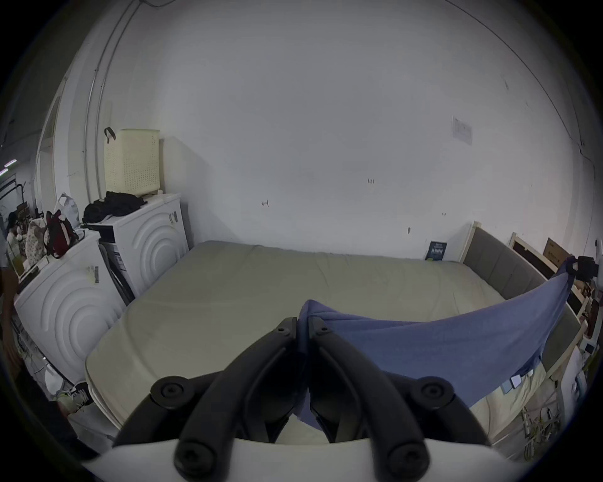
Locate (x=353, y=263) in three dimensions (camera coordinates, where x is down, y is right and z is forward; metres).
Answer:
(0.128, 0.306, 1.015)

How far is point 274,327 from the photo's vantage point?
1.916 feet

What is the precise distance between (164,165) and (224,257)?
940 mm

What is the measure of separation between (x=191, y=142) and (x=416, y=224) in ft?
5.491

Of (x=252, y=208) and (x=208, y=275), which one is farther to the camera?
(x=252, y=208)

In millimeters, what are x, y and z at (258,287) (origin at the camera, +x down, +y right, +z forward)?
(208, -195, 777)

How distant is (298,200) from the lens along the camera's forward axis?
108.9 centimetres

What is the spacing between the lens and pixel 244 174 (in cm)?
105.4

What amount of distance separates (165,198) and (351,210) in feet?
3.921

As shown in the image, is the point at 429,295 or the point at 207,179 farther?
the point at 207,179

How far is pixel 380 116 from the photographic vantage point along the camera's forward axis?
0.817 meters

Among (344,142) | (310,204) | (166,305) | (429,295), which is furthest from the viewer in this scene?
(310,204)

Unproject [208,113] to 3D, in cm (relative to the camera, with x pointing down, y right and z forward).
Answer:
(-85.9, -62.0, 88.0)

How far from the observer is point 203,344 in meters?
0.478

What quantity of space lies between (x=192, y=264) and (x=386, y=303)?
3.350 ft

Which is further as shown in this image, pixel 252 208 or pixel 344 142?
pixel 252 208

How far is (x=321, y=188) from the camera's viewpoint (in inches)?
41.13

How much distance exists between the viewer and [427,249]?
44.41 inches

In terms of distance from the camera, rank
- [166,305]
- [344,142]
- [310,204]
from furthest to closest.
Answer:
[310,204] → [344,142] → [166,305]

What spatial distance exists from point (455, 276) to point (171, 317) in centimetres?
157.9

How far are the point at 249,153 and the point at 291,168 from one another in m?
0.283

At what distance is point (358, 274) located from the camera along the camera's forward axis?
91.6 cm

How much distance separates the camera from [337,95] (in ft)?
2.608
